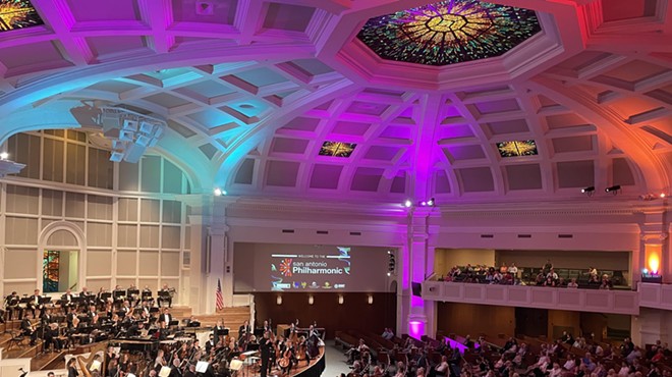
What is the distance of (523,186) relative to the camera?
83.4 feet

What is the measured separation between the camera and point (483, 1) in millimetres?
12492

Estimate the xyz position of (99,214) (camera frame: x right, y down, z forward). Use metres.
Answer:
(-8.99, 0.99, 22.88)

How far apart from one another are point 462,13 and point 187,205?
1474 centimetres

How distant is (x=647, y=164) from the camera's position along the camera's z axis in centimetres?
2133

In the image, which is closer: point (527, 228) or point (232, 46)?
point (232, 46)

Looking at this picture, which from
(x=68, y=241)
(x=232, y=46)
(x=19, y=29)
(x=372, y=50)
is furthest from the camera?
(x=68, y=241)

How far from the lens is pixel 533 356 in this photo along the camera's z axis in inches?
790

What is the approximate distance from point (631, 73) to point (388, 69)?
6.63 m

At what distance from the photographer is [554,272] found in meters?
26.4

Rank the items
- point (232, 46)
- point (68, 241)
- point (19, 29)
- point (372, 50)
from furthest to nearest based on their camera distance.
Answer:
point (68, 241), point (372, 50), point (232, 46), point (19, 29)

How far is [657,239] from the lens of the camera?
2211cm

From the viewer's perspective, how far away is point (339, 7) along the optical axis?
37.9ft

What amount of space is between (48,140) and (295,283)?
12129mm

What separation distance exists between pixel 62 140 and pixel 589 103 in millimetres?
17747

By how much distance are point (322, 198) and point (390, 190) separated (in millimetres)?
3360

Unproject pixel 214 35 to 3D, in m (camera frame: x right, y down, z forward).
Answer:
(-2.53, -3.19, 12.54)

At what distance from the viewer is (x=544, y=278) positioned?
80.0 feet

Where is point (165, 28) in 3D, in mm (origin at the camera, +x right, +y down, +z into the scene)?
(-3361, -3161, 11867)

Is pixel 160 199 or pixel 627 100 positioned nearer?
pixel 627 100

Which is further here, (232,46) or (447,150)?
(447,150)

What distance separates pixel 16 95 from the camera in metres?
13.1

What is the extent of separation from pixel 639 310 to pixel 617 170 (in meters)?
5.22
